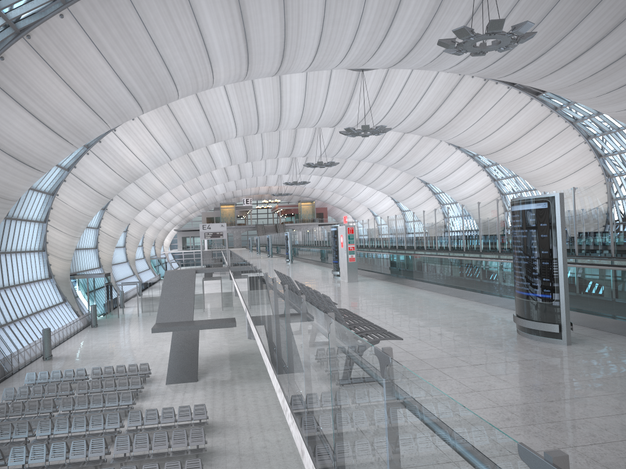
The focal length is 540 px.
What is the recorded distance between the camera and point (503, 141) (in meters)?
50.0

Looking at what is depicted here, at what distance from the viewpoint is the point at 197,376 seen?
2580 cm

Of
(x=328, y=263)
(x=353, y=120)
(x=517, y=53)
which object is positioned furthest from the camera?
(x=353, y=120)

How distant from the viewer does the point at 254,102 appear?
43.4 metres

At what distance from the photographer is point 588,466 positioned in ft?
10.9

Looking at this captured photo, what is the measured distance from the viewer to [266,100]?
4351cm

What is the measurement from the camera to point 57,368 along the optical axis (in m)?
29.7

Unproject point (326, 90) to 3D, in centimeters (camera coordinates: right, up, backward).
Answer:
(111, 1163, -4388)

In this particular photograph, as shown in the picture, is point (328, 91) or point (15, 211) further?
point (328, 91)

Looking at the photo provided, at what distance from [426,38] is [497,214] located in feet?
64.2

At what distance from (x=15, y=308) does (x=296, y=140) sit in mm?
36642

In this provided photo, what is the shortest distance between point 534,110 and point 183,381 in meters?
36.7

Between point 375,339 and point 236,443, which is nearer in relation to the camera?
point 375,339

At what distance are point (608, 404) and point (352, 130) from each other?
36873 millimetres

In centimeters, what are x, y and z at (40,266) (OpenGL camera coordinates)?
(-2083, -244, -4157)

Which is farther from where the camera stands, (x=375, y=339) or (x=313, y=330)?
(x=375, y=339)

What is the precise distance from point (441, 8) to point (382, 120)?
72.4 feet

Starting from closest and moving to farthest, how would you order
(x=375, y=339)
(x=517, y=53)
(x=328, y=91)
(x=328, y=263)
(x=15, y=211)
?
1. (x=375, y=339)
2. (x=328, y=263)
3. (x=517, y=53)
4. (x=15, y=211)
5. (x=328, y=91)

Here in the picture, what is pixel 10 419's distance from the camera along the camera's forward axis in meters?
19.8

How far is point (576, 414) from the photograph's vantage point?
13.9 feet

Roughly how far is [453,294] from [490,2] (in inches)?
817

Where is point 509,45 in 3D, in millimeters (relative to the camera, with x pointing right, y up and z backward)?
(8381, 8078, -23249)

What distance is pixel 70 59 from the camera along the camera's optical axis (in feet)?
77.8
